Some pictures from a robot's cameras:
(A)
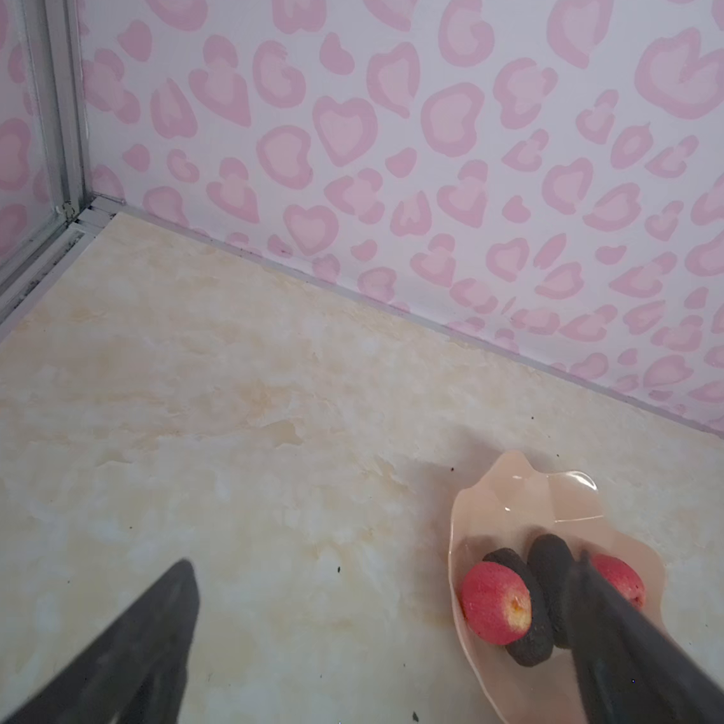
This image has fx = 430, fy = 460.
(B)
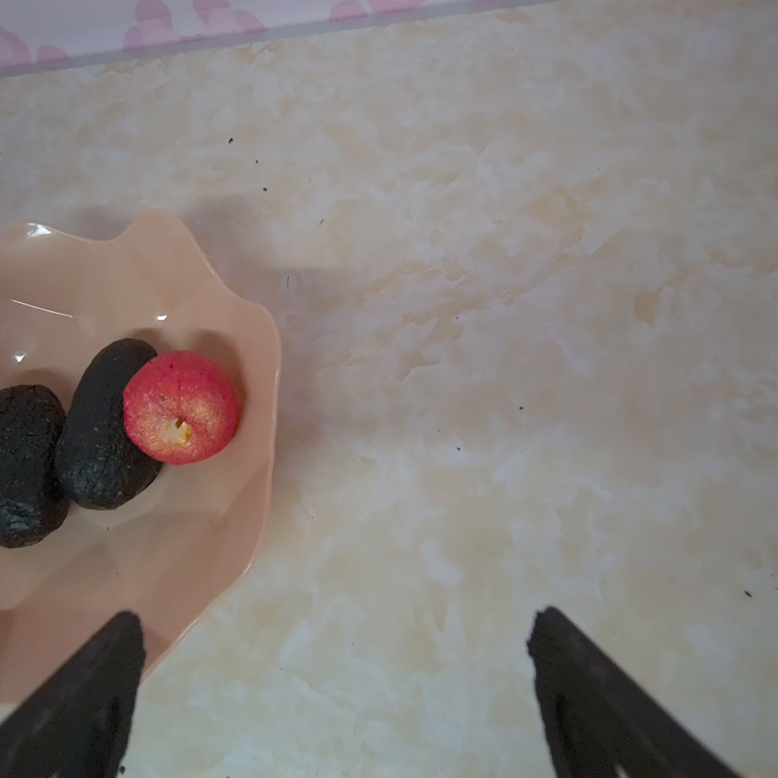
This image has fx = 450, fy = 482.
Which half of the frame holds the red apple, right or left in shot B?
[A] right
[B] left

[B]

